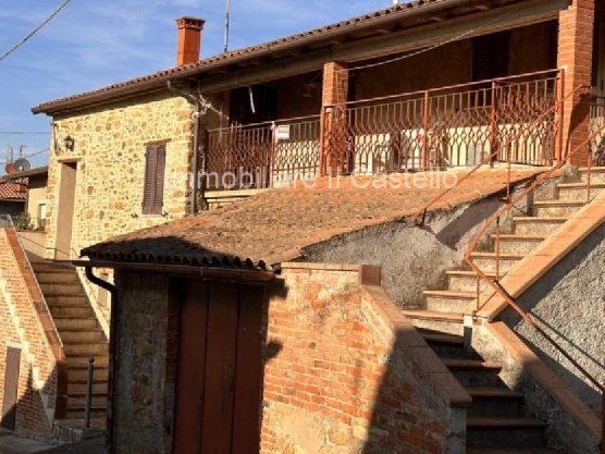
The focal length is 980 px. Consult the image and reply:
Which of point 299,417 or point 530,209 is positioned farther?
point 530,209

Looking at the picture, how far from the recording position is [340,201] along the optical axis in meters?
11.8

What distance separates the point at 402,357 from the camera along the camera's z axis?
705 centimetres

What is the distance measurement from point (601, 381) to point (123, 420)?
5.73 meters

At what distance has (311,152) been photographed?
617 inches

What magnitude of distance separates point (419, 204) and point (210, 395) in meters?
2.95

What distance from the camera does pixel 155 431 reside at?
438 inches

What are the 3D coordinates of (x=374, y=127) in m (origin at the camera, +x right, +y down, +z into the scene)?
(1.04, -1.43, 14.14)

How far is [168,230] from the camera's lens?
1190 centimetres

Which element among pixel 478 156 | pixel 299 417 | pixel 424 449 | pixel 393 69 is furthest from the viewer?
pixel 393 69

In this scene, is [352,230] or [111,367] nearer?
[352,230]

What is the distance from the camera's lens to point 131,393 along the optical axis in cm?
1172

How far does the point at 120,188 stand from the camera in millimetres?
19643

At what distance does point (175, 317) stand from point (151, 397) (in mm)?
1024

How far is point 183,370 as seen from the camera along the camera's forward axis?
427 inches

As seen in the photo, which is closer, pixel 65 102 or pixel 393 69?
pixel 393 69

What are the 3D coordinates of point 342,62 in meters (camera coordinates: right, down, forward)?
(0.60, -2.46, 14.68)

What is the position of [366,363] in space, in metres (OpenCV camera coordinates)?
(0.48, 1.02, 7.46)

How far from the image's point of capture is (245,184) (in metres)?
16.8

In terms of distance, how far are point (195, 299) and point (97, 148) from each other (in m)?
10.7

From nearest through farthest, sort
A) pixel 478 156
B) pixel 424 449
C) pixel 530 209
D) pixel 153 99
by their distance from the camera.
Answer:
pixel 424 449 → pixel 530 209 → pixel 478 156 → pixel 153 99

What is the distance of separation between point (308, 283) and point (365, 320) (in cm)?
95

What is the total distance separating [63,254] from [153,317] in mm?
10995
